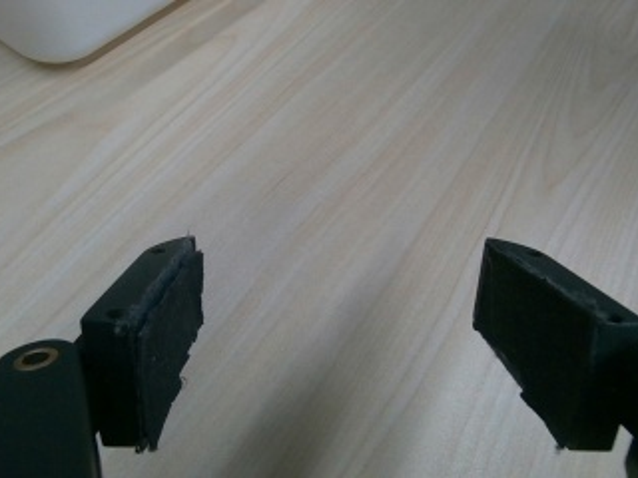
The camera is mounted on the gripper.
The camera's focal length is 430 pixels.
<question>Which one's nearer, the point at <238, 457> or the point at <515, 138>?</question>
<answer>point at <238, 457></answer>
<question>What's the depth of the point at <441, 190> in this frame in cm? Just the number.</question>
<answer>18.8</answer>
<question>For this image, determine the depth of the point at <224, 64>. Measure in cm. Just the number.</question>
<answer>20.8</answer>
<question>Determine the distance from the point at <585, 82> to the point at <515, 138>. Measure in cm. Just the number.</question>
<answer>6.6</answer>
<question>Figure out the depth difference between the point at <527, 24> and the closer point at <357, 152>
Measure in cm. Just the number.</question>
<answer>6.1</answer>
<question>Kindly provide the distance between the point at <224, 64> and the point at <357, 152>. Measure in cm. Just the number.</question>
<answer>8.0</answer>
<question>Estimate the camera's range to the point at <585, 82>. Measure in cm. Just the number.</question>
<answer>23.4</answer>
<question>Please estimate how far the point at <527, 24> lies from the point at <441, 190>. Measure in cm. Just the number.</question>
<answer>13.9</answer>
